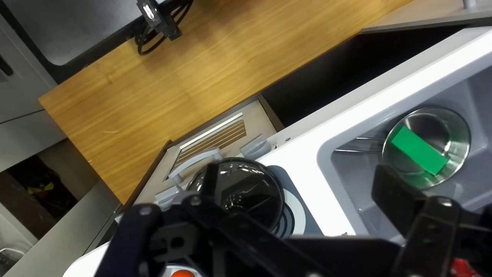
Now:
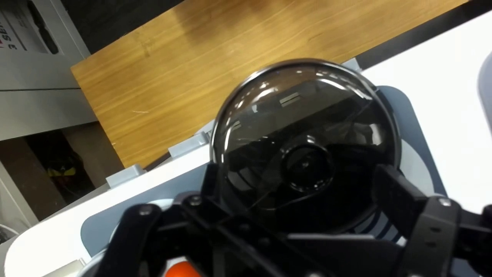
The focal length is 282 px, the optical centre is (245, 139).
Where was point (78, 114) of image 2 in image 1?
[50, 136]
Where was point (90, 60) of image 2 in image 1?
[57, 90]
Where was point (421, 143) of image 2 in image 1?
[294, 190]
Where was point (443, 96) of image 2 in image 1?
[301, 167]
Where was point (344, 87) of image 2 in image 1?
[250, 171]
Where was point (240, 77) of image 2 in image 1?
[194, 96]
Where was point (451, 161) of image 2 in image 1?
[310, 196]
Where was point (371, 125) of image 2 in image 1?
[266, 184]
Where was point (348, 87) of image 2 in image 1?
[252, 170]
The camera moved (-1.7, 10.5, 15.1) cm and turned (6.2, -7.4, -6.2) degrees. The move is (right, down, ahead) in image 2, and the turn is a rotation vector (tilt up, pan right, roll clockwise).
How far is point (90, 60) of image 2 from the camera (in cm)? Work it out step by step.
In image 1: (57, 90)
Lens distortion: small
Without the rotation = (57, 90) rotated by (-6.2, 7.4, 6.2) degrees = (112, 107)
Disparity in y = 107 - 60 = 47 px
Pixels from centre = 107 - 139 = -32 px
Depth = (focal length * move down - pixels from centre * move ahead) / disparity = (282 * 10.5 - (-32) * 15.1) / 47 = (2961 - (-483.2)) / 47 = 3444.2 / 47 = 73.3 cm
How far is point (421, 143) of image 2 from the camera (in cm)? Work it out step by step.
In image 1: (294, 190)
Lens distortion: small
Without the rotation = (294, 190) rotated by (-6.2, 7.4, 6.2) degrees = (327, 232)
Disparity in x = 327 - 421 = -94 px
Pixels from centre = 327 - 245 = 82 px
Depth = (focal length * move right - pixels from centre * move ahead) / disparity = (282 * (-1.7) - 82 * 15.1) / (-94) = (-479.4 - 1238.2) / (-94) = -1717.6 / (-94) = 18.3 cm
